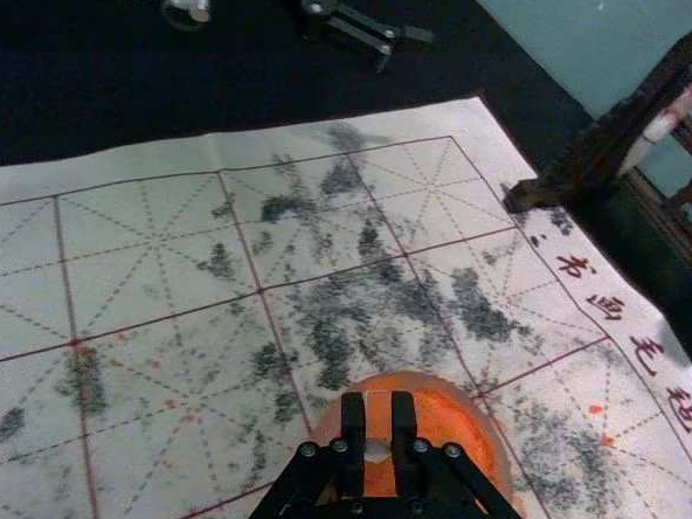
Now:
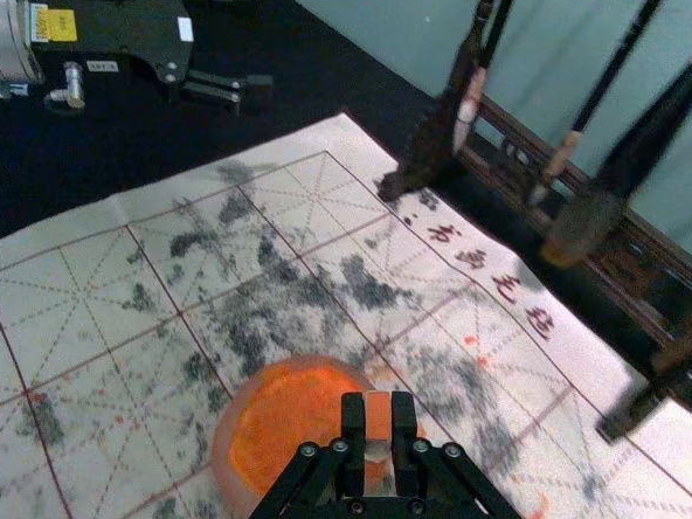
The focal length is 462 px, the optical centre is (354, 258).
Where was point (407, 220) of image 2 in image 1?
[534, 240]
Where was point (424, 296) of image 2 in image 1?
[545, 339]
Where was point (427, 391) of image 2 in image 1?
[534, 460]
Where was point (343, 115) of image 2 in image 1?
[476, 99]
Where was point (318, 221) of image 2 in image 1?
[432, 217]
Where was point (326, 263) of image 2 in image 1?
[435, 270]
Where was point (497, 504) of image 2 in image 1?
on the gripper
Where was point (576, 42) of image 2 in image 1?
out of view
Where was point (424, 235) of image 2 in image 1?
[553, 263]
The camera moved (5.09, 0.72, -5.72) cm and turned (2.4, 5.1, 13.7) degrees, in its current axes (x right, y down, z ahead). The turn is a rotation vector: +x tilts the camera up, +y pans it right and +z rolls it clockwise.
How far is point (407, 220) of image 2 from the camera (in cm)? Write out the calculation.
In image 1: (534, 240)
Lens distortion: small
With the camera's turn undone = (534, 240) rotated by (-2.4, -5.1, -13.7) degrees = (481, 223)
Shift in x = 481 - 407 = 74 px
Pixels from centre = 481 - 354 = 127 px
Depth = (focal length * move right - pixels from centre * move ahead) / shift = (462 * 5.09 - 127 * (-5.72)) / 74 = (2351.58 - (-726.44)) / 74 = 3078.02 / 74 = 41.6 cm
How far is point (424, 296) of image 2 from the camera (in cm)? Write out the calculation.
In image 1: (545, 339)
Lens distortion: small
With the camera's turn undone = (545, 339) rotated by (-2.4, -5.1, -13.7) degrees = (515, 314)
Shift in x = 515 - 424 = 91 px
Pixels from centre = 515 - 354 = 161 px
Depth = (focal length * move right - pixels from centre * move ahead) / shift = (462 * 5.09 - 161 * (-5.72)) / 91 = (2351.58 - (-920.92)) / 91 = 3272.5 / 91 = 36.0 cm
